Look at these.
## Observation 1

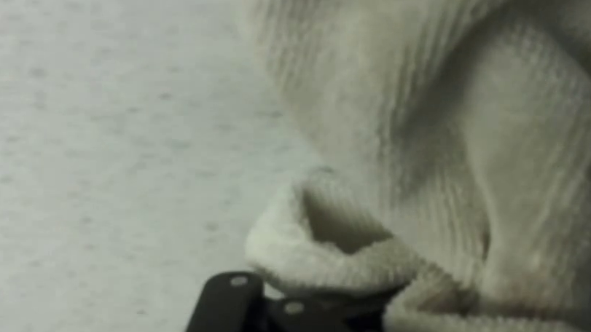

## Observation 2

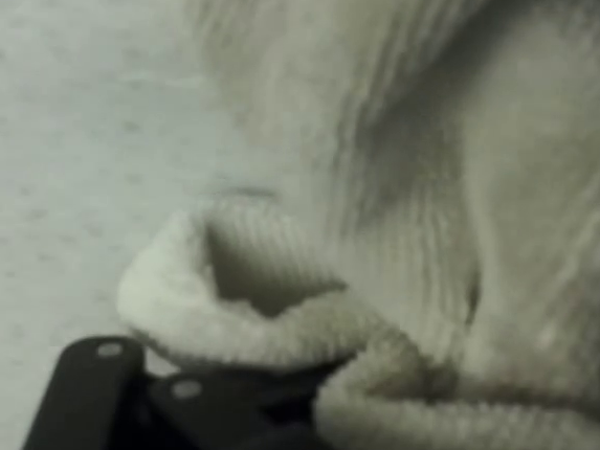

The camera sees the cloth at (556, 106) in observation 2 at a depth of 10.4 cm.
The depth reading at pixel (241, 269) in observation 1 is 16.6 cm.
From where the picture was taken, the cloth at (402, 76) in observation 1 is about 10.2 cm away.
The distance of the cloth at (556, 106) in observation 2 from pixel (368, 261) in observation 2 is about 3.6 cm.
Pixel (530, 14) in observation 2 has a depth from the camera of 10.4 cm.
